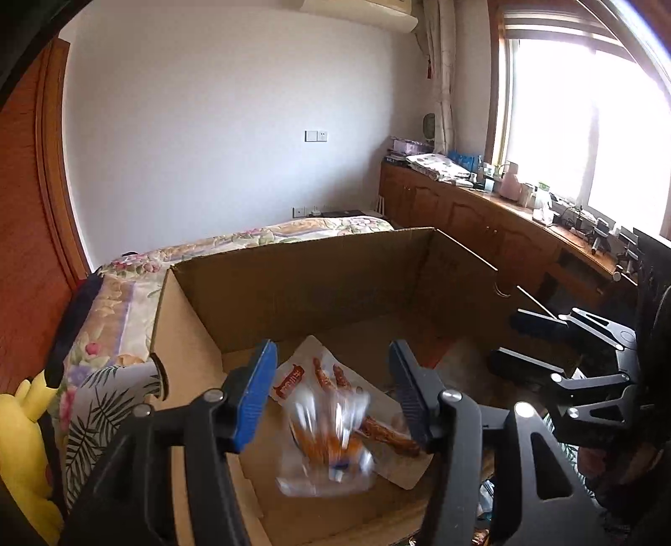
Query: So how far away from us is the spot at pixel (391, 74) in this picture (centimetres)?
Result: approximately 156.8 cm
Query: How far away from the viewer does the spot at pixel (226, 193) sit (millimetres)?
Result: approximately 1662 mm
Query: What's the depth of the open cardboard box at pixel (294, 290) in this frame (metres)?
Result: approximately 0.267 m
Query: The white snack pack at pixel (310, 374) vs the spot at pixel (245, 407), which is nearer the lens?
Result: the spot at pixel (245, 407)
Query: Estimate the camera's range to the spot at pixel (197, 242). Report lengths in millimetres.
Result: approximately 1060 mm
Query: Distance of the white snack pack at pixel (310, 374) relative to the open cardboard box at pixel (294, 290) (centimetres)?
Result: approximately 8.8 cm
